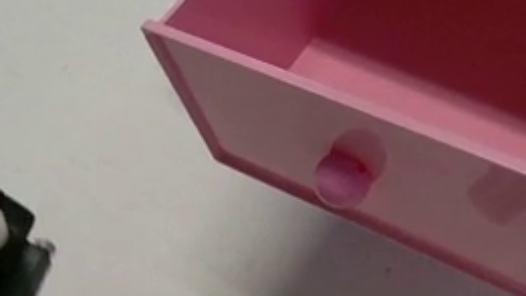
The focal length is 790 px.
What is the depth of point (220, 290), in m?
0.392
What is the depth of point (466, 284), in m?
0.371
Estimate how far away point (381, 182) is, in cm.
26.2
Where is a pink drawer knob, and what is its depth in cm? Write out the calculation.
Position in the image: (343, 178)
Edge pixels: (316, 169), (367, 194)
Apparent span = sqrt((367 - 316)**2 + (194 - 169)**2) = 57 px
Actual span ~ 1.9 cm
Depth = focal length * actual span / apparent span = 790 * 1.9 / 57 = 26.3 cm
